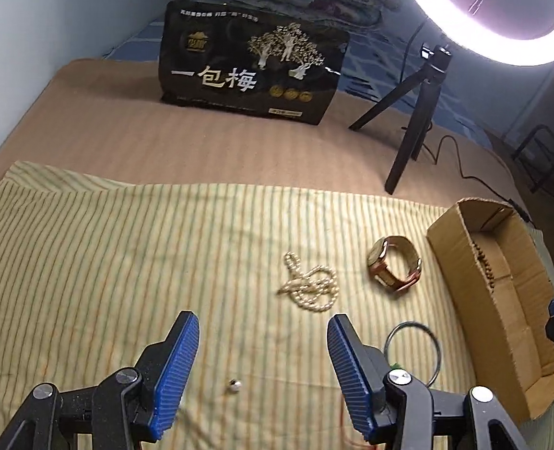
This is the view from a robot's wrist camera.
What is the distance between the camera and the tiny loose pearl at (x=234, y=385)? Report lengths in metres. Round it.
0.18 m
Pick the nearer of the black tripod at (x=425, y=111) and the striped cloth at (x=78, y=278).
The striped cloth
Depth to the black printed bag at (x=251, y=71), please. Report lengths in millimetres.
339 mm
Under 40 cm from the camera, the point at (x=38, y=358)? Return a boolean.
True
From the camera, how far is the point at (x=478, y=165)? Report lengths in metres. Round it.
0.50 m
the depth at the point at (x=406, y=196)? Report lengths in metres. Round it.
0.37 m
